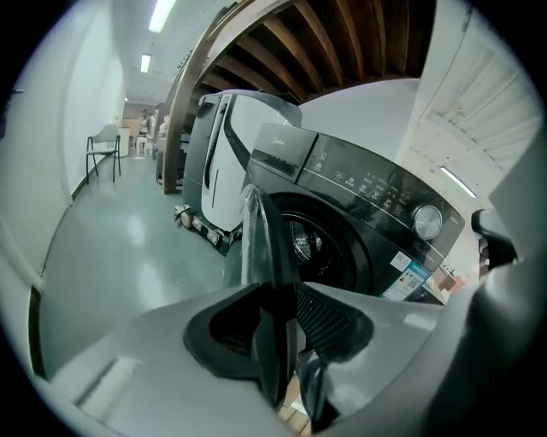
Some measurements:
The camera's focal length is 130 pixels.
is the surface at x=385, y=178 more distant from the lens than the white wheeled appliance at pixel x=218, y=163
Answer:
No.
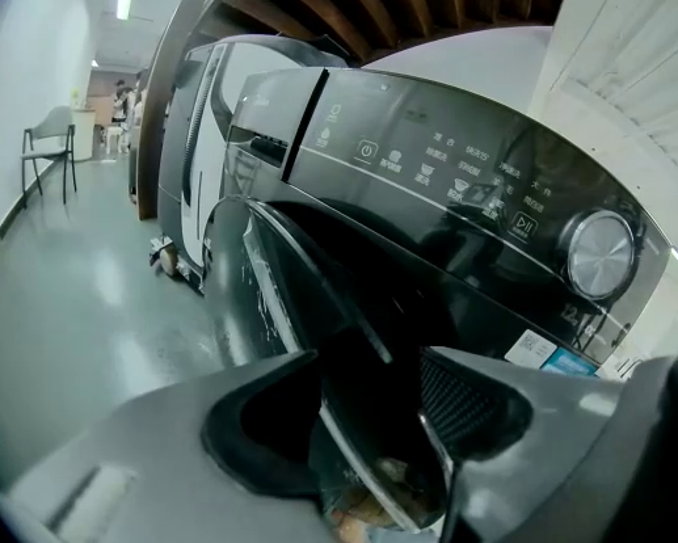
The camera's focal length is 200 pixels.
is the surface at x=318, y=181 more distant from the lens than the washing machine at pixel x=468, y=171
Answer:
Yes.
